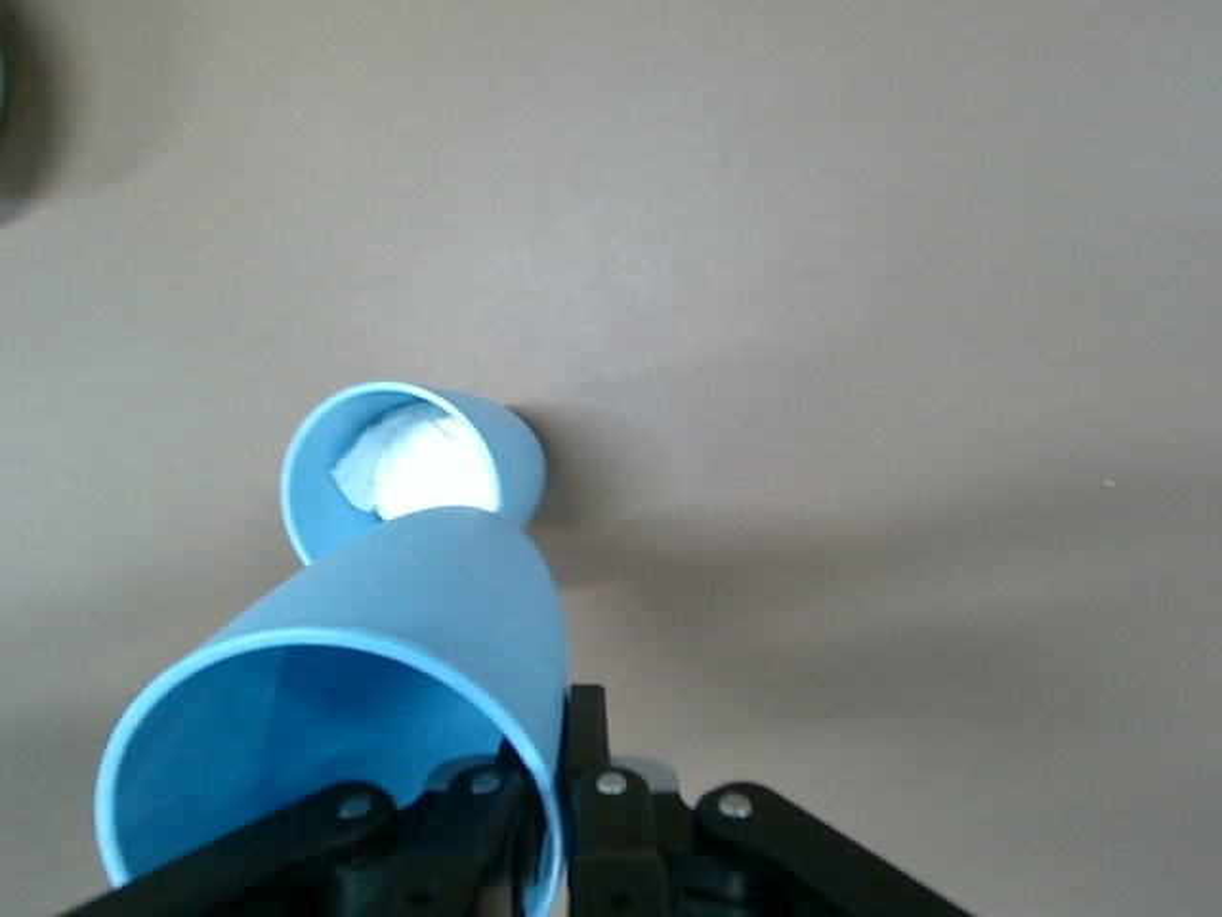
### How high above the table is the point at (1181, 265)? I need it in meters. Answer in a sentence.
It's 0.000 m up.

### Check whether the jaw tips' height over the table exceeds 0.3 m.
No.

